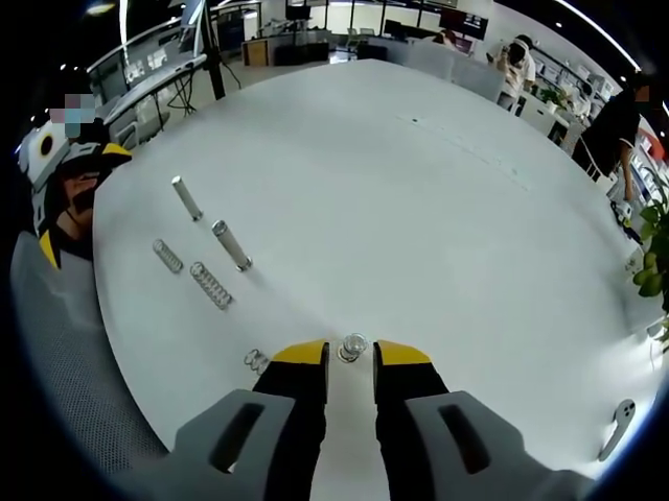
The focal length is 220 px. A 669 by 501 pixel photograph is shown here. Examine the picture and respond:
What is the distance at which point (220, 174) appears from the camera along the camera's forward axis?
256 mm

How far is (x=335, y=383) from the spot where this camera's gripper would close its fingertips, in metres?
0.039

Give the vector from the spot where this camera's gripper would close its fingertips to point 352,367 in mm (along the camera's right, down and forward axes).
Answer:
(3, 26, 20)

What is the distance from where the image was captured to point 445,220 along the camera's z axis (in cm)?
22.5

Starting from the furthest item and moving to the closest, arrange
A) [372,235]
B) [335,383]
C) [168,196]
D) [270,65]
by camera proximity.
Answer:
1. [270,65]
2. [168,196]
3. [372,235]
4. [335,383]

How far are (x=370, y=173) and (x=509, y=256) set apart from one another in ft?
0.645

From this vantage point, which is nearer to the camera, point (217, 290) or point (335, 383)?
point (335, 383)

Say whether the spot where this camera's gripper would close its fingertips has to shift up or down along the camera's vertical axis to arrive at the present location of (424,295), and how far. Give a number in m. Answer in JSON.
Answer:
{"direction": "up", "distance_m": 0.021}

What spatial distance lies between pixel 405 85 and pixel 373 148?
451 millimetres

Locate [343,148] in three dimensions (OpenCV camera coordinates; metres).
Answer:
(0.001, -0.140, 0.290)

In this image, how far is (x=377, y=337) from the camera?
6.23 inches

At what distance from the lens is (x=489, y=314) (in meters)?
0.168

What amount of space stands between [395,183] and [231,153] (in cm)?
24.2

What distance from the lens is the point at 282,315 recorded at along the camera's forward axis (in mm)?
164

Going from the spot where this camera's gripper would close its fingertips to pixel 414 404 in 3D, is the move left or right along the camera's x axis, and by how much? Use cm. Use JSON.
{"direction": "right", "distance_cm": 1.9}

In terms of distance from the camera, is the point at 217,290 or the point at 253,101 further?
the point at 253,101

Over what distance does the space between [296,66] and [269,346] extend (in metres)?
4.746

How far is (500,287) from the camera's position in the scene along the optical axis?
0.183m

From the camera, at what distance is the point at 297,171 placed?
25.7cm

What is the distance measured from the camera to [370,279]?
0.185m

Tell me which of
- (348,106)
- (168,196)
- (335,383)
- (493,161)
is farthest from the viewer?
(348,106)

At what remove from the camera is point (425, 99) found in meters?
0.462

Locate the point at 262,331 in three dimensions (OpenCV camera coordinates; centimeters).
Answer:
(-6.2, 6.5, 15.6)

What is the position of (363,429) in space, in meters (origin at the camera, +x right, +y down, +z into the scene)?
(0.014, 0.130, 0.119)

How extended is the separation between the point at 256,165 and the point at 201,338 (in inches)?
8.67

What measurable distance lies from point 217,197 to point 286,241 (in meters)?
0.116

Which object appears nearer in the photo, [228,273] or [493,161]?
[228,273]
